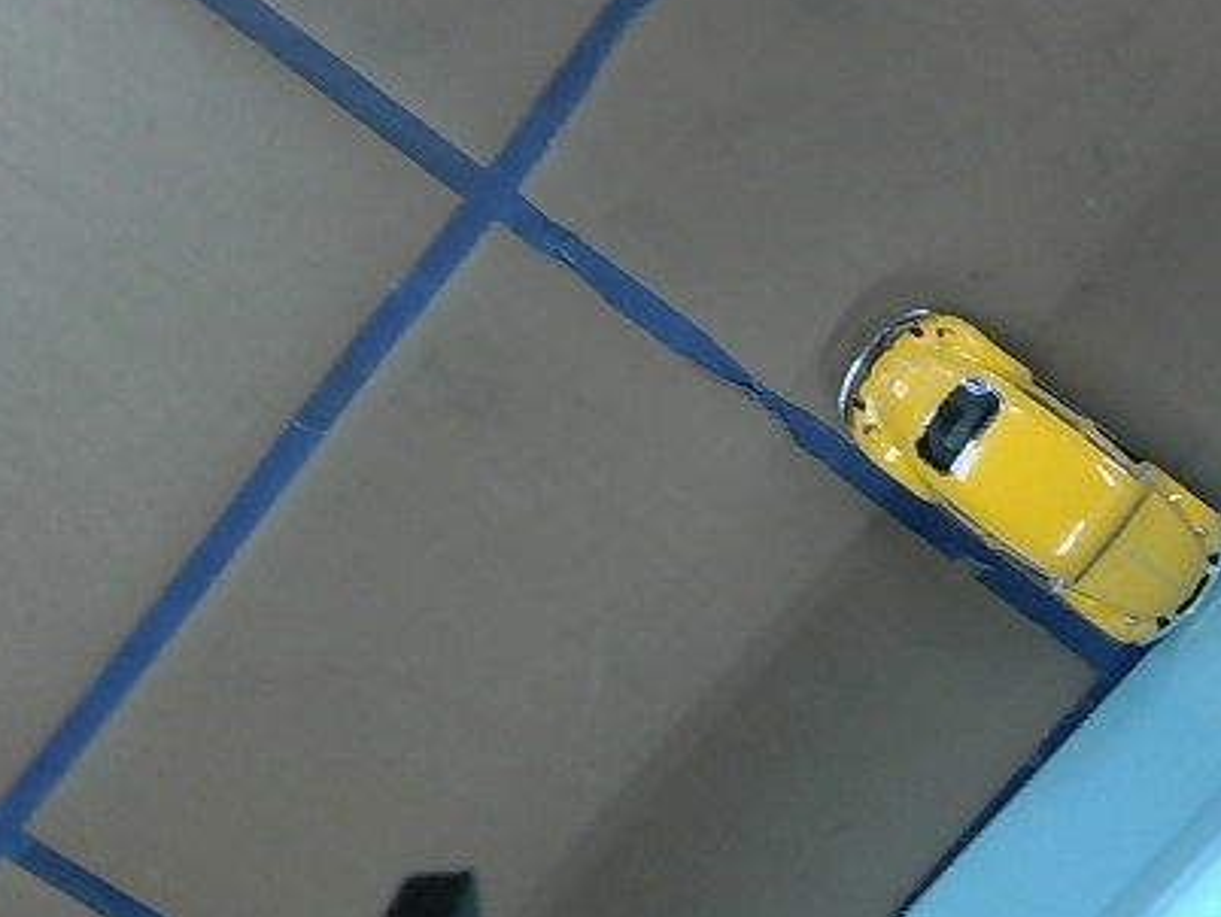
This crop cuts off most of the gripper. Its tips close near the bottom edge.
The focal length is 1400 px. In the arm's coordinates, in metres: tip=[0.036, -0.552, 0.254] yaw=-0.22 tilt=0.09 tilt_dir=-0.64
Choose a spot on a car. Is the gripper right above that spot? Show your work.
Car: at (943, 405)
Going straight down, the gripper lands at: (765, 473)
Gap right in the image ≈ 0.048 m
Gap up in the image ≈ 0.023 m
Image right, in the arm's axes = (cos(yaw), sin(yaw)) = (cos(-0.22), sin(-0.22)) = (0.976, -0.218)
Image up, in the arm's axes = (-sin(yaw), cos(yaw)) = (0.218, 0.976)
Move = gap right * image right + gap up * image up = 0.048 * (0.976, -0.218) + 0.023 * (0.218, 0.976) = (0.052, 0.012) m
Target = tip + move = (0.036, -0.552) + (0.052, 0.012) = (0.088, -0.540) m
Length of the move = sqrt(0.052^2 + 0.012^2) = 0.053 m
Lined up (within 0.02 m)? 0.053 >= 0.02, so no
